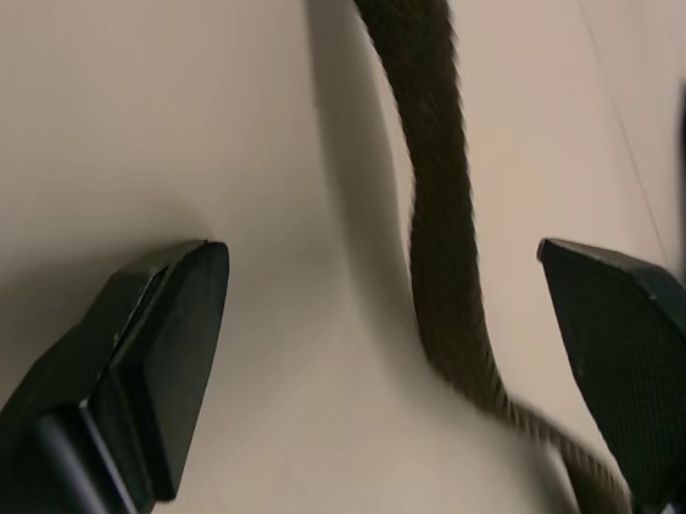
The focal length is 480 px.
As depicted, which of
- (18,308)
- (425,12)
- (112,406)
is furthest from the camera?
(425,12)

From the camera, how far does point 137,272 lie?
0.071 m

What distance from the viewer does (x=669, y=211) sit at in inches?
11.26

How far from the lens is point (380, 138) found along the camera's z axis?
0.133 m

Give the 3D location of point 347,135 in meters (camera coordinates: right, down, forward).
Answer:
(0.001, -0.033, 0.127)

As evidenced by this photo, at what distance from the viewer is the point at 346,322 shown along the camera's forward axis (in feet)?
0.390

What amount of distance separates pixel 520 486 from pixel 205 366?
0.395 ft

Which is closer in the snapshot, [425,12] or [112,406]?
[112,406]

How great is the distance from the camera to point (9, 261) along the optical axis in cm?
7.7

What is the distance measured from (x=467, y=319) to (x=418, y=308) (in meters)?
0.013

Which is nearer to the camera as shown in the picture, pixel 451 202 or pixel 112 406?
pixel 112 406

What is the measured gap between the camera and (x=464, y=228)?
116 mm

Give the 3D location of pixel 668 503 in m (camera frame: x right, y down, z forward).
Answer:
(0.044, 0.034, 0.064)

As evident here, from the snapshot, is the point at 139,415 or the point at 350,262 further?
the point at 350,262

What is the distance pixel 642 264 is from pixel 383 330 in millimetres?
67

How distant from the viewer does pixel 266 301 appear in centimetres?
10.6

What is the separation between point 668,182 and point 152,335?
12.80 inches

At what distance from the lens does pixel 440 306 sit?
0.121 m

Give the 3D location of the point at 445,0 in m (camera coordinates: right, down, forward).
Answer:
(0.025, -0.062, 0.113)

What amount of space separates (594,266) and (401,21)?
0.231 ft

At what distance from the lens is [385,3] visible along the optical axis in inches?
4.34

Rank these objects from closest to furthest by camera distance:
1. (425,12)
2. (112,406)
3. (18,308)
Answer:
(112,406) < (18,308) < (425,12)

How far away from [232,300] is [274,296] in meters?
0.010
